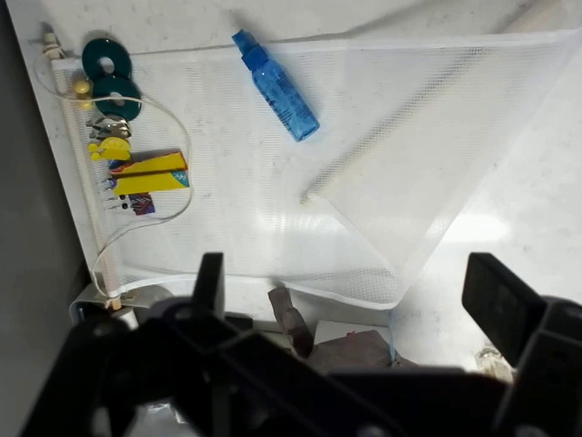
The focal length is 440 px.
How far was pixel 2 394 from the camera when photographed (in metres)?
0.514

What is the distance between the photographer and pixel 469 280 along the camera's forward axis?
163 mm

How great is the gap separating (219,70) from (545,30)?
0.303 meters

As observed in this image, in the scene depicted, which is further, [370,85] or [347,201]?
[347,201]

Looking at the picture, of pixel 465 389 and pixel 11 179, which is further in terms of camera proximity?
pixel 11 179

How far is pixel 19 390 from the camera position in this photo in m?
0.542

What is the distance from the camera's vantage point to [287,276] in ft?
1.921

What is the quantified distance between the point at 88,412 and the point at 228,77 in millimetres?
436

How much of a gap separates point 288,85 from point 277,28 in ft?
0.184

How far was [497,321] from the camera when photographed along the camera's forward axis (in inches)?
5.62

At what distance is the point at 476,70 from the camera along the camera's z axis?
0.435 meters

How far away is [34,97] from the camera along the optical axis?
0.511 m

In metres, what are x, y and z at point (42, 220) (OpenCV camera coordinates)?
(-0.330, 0.003, 0.570)

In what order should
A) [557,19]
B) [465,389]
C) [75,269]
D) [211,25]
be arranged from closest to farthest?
[465,389] < [557,19] < [211,25] < [75,269]

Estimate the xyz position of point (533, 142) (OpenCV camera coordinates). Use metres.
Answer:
(0.240, -0.076, 0.462)

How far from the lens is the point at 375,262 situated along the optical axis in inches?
21.90

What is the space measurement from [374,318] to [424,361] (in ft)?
0.328
